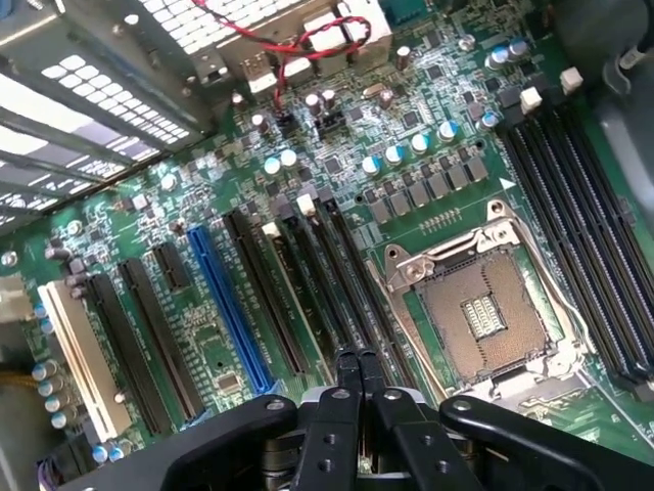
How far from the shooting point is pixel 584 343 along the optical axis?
0.195 meters

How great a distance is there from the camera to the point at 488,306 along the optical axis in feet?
0.656

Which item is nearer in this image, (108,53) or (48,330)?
(108,53)

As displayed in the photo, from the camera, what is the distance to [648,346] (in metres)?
0.191

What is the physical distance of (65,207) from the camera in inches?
8.60

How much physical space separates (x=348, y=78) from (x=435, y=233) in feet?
0.299

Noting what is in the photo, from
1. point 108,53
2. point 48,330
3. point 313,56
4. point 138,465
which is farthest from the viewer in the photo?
point 48,330

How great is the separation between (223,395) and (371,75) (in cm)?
18.3

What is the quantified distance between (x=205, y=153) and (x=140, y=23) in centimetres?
7.6

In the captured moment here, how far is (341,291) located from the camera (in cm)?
20.2

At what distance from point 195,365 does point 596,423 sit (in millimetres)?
205

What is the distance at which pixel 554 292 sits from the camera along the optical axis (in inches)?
7.85

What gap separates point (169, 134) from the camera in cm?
19.0

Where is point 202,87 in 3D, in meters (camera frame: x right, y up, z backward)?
(-0.061, 0.080, -0.197)

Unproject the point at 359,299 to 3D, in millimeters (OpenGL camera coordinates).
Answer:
(16, -25, -202)

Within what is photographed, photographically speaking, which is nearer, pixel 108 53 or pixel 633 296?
pixel 108 53

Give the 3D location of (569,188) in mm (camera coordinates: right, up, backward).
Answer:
(120, 30, -197)

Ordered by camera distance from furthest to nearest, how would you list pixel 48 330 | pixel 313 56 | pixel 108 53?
1. pixel 48 330
2. pixel 313 56
3. pixel 108 53

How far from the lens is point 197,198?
0.698ft

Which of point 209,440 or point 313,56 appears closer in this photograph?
point 209,440

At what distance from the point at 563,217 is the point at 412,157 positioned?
0.259 ft

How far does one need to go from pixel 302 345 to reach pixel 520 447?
0.133m

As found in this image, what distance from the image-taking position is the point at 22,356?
0.707 feet
